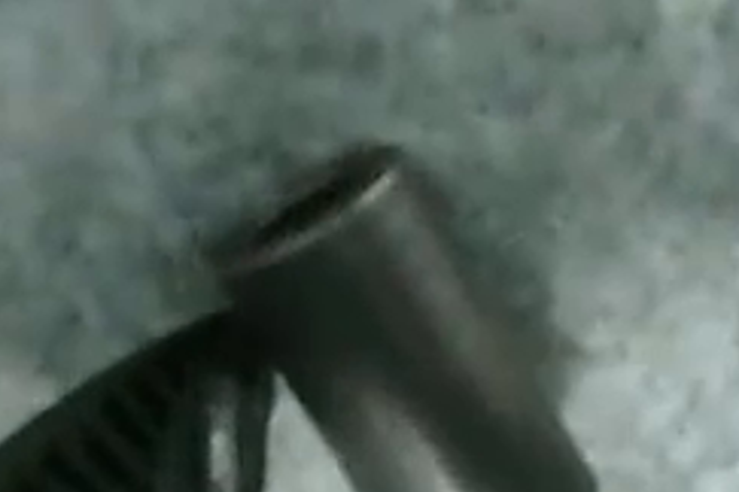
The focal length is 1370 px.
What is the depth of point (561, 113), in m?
0.111
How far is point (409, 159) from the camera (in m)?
0.109
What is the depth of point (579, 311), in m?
0.113
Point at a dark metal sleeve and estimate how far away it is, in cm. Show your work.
Pixel: (348, 283)
Endpoints: (330, 441), (506, 322)
Size in the image = sqrt((506 - 330)^2 + (441 - 322)^2) = 212 px
Real size ≈ 1.6 cm
Distance from the camera = focal length * real size / size in the image = 1370 * 1.6 / 212 = 10.3 cm
